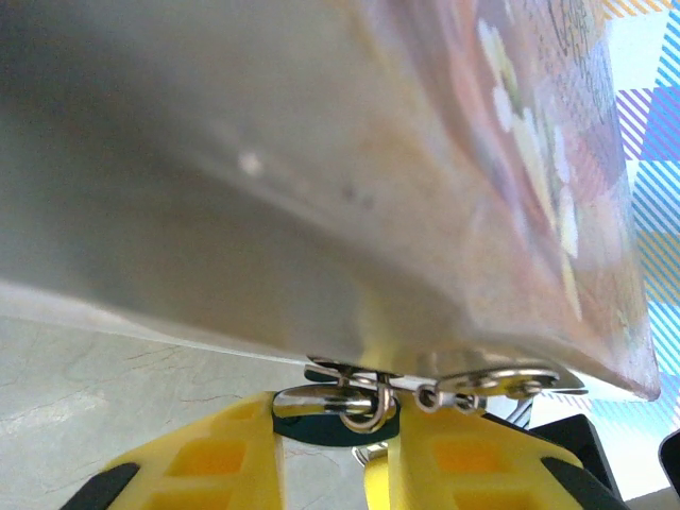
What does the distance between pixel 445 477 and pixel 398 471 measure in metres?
0.01

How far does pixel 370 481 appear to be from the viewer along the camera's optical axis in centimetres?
11.4

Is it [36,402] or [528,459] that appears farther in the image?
[36,402]

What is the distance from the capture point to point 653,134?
1.682 feet

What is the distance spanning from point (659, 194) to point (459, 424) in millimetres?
594

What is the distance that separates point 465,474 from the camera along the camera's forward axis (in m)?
0.06

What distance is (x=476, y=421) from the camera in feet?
0.25

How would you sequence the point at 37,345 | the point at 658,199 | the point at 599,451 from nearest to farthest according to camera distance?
the point at 37,345 → the point at 599,451 → the point at 658,199

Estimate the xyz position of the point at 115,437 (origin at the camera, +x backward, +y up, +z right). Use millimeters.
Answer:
(-155, -68, -82)

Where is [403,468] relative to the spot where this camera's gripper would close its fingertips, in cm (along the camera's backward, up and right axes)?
(2.7, 0.1, 1.0)

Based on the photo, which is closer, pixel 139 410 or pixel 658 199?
pixel 139 410

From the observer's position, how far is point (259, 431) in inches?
2.81

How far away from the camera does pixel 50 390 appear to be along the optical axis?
13.6 centimetres

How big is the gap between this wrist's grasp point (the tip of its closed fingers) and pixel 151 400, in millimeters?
103

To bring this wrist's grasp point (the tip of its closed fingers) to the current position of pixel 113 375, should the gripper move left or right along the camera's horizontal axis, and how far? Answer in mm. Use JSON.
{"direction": "left", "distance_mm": 81}

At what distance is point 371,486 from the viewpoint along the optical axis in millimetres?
114

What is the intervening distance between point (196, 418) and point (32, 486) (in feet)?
0.19

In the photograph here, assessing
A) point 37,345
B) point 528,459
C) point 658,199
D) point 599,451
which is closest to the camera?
point 528,459

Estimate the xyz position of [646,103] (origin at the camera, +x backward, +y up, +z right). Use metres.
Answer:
(-0.515, 0.191, 0.390)

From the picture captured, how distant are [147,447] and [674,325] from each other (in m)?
0.64

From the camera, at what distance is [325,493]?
0.27m

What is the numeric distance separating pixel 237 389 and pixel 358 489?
15.5 centimetres

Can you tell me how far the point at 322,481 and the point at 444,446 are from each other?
221mm

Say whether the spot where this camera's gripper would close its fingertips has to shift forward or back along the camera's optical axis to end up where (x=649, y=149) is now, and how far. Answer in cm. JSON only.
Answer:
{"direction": "forward", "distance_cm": 42.4}

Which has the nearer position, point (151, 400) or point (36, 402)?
point (36, 402)

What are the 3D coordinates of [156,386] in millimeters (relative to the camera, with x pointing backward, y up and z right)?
(-164, -51, -70)

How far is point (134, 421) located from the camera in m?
0.16
